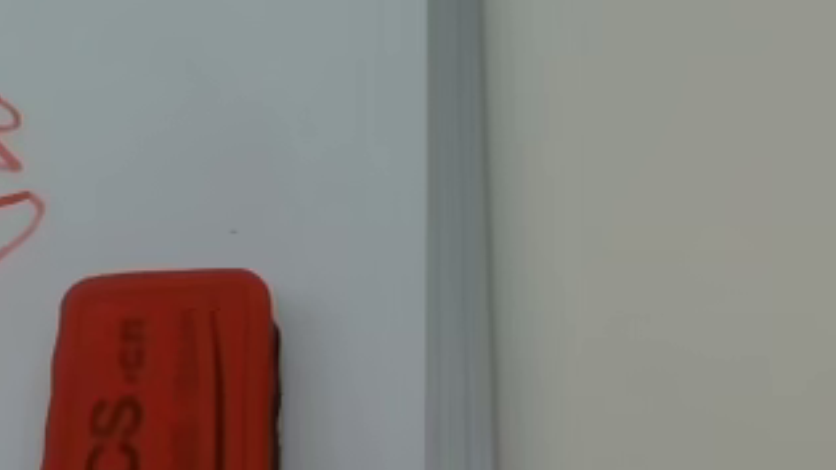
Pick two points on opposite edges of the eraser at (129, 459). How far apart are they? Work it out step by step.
Real span: about 5.7 cm
Opposite edges: (43, 459), (277, 459)
Apparent span = 277 - 43 = 234 px
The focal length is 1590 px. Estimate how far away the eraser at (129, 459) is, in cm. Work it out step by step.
Distance from the camera = focal length * real span / apparent span = 1590 * 5.7 / 234 = 38.7 cm
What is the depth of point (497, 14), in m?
0.520
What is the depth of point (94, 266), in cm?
46.0
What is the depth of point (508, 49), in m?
0.509
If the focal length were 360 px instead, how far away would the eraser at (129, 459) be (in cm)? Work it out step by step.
Distance from the camera = focal length * real span / apparent span = 360 * 5.7 / 234 = 8.8 cm
